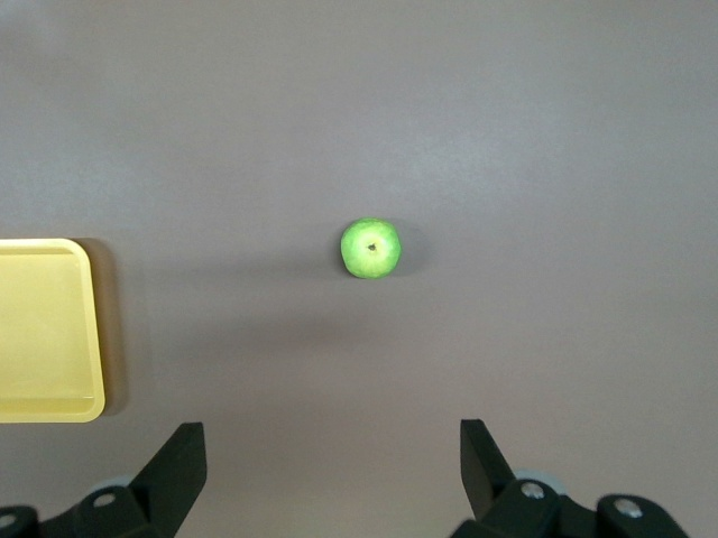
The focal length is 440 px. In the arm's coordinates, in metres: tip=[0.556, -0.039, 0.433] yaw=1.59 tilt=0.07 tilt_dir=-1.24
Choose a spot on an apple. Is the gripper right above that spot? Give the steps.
Apple: at (370, 240)
Going straight down, the gripper lands at: (369, 277)
Offset right in the picture ≈ 0.003 m
Offset up in the picture ≈ 0.046 m
Picture right, in the arm's axes = (cos(yaw), sin(yaw)) = (cos(1.59), sin(1.59)) = (-0.019, 1.000)
Picture up, in the arm's axes = (-sin(yaw), cos(yaw)) = (-1.000, -0.019)
Move = offset right × picture right + offset up × picture up = 0.003 × (-0.019, 1.000) + 0.046 × (-1.000, -0.019) = (-0.046, 0.002) m
New position = tip + move = (0.556, -0.039) + (-0.046, 0.002) = (0.510, -0.037) m
Distance to move = √((-0.046)² + 0.002²) = 0.046 m
Lined up (within 0.02 m)? 0.046 ≥ 0.02, so no
